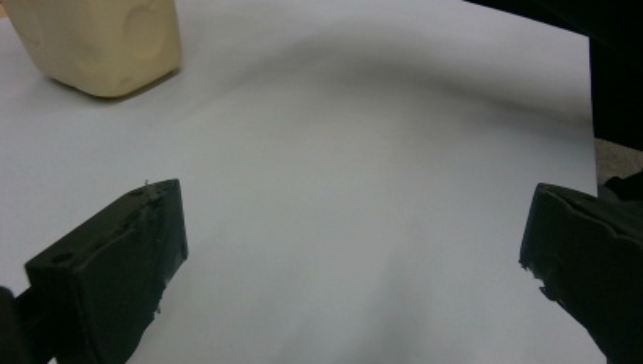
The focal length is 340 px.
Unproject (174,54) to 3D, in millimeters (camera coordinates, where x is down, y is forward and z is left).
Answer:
(-99, 263, 114)

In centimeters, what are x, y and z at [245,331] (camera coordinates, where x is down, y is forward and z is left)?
(6.2, 14.1, 3.2)

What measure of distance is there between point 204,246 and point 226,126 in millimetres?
98

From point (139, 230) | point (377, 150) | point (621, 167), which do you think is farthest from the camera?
point (621, 167)

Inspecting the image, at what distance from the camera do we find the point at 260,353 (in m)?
0.136

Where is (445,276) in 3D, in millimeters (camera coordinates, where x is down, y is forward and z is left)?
(47, 171, -62)

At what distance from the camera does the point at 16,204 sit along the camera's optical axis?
0.173 metres

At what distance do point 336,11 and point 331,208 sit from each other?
32.3 cm

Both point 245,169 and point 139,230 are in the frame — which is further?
point 245,169

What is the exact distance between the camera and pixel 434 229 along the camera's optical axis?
7.55 inches

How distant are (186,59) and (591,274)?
31.3 cm

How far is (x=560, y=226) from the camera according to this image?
73 mm

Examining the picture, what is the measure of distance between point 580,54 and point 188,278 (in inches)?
19.74

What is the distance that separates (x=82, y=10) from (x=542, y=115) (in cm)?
34.9

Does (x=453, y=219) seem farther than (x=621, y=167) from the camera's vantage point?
No

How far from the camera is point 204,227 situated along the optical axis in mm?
175

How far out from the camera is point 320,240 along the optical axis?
0.584 ft

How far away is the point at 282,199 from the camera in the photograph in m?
0.195

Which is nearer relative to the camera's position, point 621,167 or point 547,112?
point 547,112

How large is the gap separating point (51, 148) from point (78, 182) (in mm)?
37

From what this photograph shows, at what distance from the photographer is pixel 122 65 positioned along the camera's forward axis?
22.6cm

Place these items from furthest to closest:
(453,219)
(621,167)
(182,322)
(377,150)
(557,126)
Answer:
(621,167) → (557,126) → (377,150) → (453,219) → (182,322)

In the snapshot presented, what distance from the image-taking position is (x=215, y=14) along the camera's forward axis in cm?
37.3
